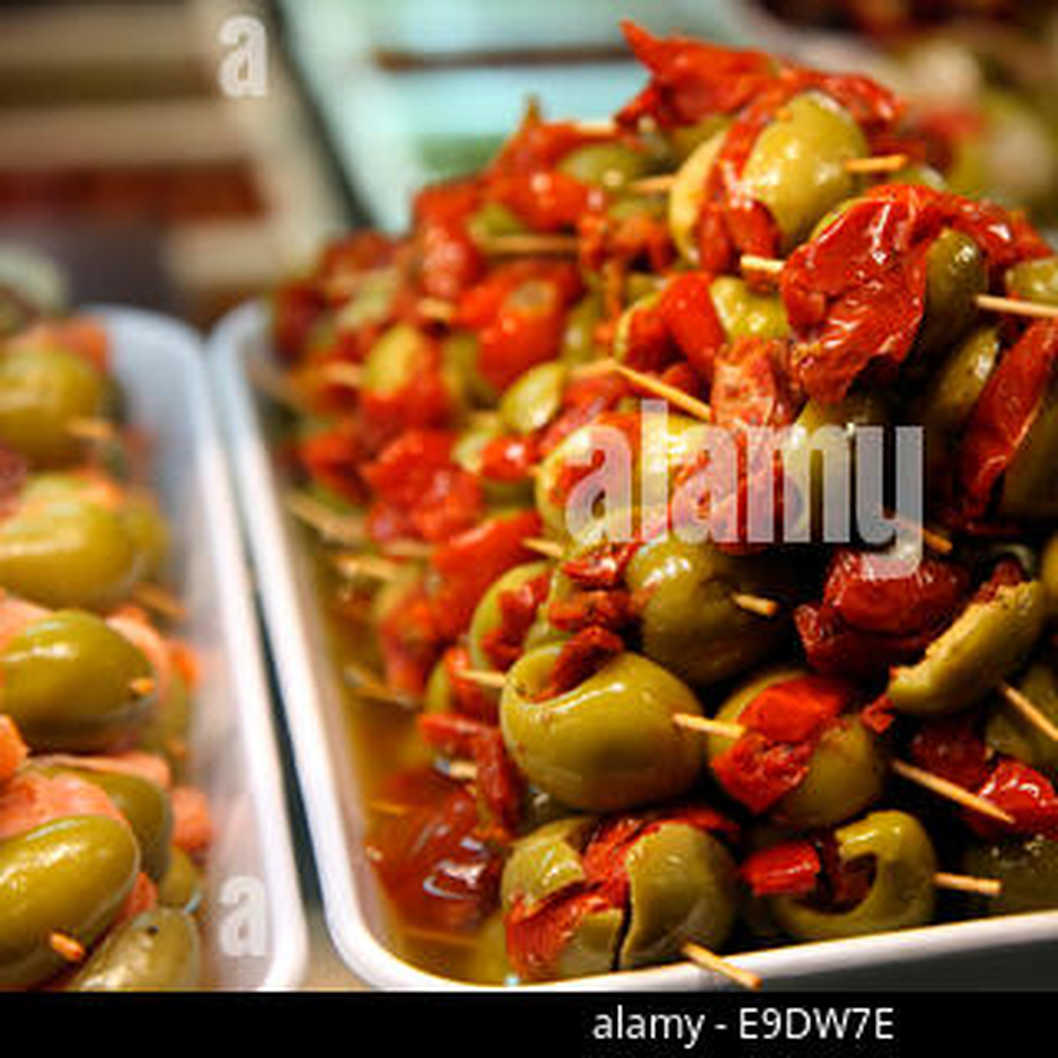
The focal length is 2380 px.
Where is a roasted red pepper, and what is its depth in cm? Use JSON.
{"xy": [877, 282], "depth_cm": 39.0}
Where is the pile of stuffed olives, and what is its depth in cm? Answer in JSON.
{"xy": [791, 643], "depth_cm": 41.5}
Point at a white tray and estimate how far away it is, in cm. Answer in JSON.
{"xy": [844, 960], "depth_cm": 38.9}
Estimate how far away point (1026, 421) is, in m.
0.394
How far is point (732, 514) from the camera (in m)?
0.396
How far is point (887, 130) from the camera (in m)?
0.458
